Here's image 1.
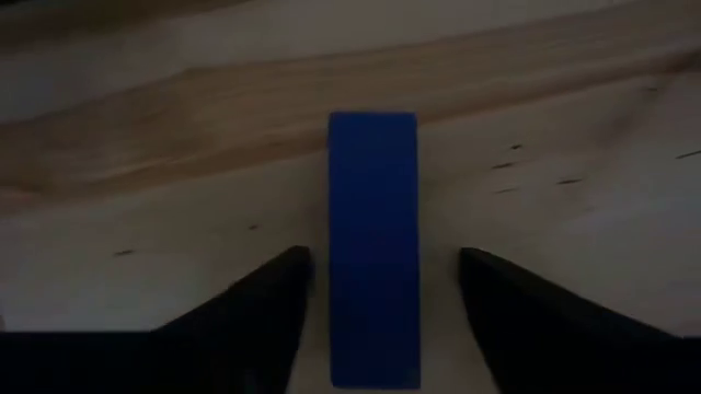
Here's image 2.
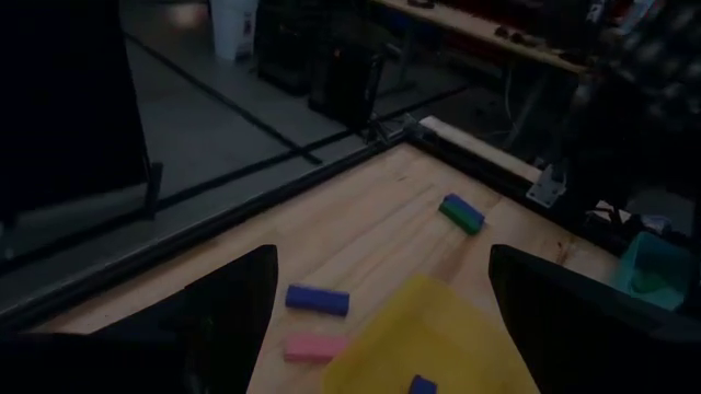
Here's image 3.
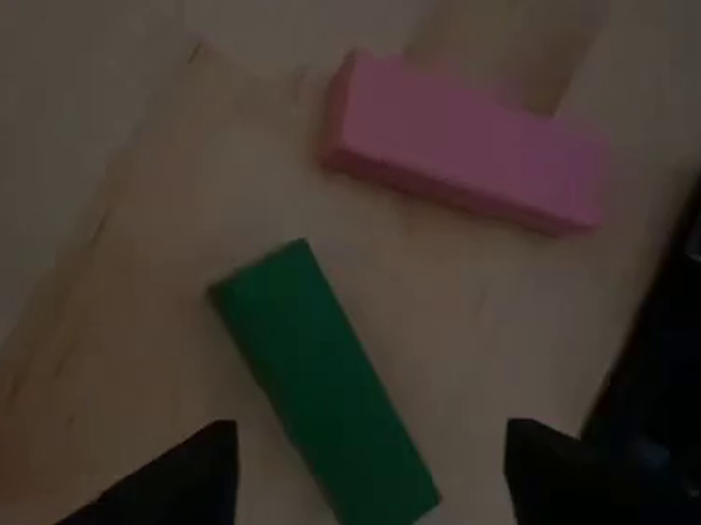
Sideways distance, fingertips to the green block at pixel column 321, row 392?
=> left 0.009 meters
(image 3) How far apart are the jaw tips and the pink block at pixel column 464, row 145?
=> roughly 0.085 meters
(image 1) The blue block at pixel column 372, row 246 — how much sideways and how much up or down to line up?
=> left 0.005 meters, then up 0.014 meters
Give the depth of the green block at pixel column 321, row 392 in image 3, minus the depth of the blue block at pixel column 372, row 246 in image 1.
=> 0.050 meters
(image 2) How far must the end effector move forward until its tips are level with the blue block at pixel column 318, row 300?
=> roughly 0.265 meters
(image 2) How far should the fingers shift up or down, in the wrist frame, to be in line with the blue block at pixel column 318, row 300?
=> down 0.205 meters
